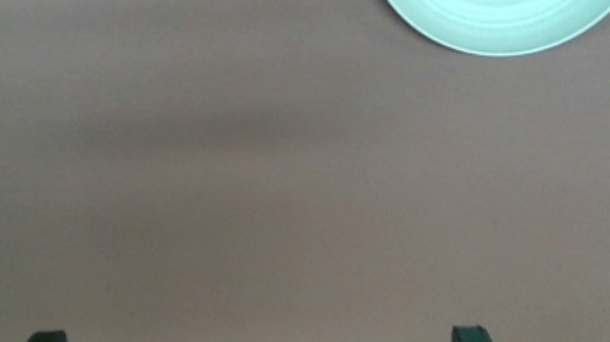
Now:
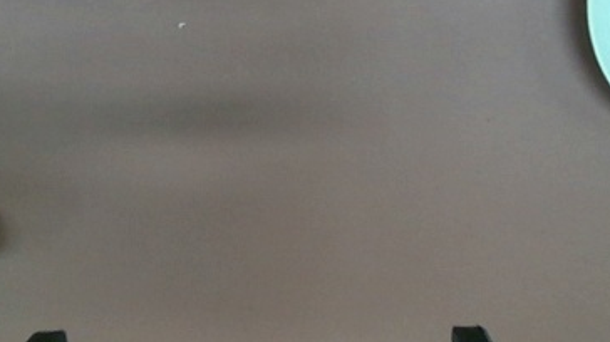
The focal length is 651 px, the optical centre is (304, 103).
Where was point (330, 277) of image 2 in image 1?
[181, 192]
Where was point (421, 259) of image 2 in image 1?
[257, 171]
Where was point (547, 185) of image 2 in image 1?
[356, 98]
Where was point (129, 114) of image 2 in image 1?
out of view
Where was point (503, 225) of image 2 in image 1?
[323, 136]
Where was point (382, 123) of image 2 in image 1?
[212, 49]
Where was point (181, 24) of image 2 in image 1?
out of view
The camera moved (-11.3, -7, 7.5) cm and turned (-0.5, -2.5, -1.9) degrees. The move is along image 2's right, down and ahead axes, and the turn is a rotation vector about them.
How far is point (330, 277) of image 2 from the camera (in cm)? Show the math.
Match in image 1: (181, 192)
Lens distortion: small
Without the rotation = (181, 192) rotated by (0.5, 2.5, 1.9) degrees = (208, 182)
Shift in x = 208 - 330 = -122 px
Pixels from centre = 208 - 304 = -96 px
Depth = (focal length * move right - pixels from centre * move ahead) / shift = (651 * (-11.3) - (-96) * 7.5) / (-122) = (-7356.3 - (-720)) / (-122) = -6636.3 / (-122) = 54.4 cm
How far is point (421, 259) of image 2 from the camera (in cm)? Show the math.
Match in image 1: (257, 171)
Lens distortion: small
Without the rotation = (257, 171) rotated by (0.5, 2.5, 1.9) degrees = (283, 164)
Shift in x = 283 - 421 = -138 px
Pixels from centre = 283 - 304 = -21 px
Depth = (focal length * move right - pixels from centre * move ahead) / shift = (651 * (-11.3) - (-21) * 7.5) / (-138) = (-7356.3 - (-157.5)) / (-138) = -7198.8 / (-138) = 52.2 cm
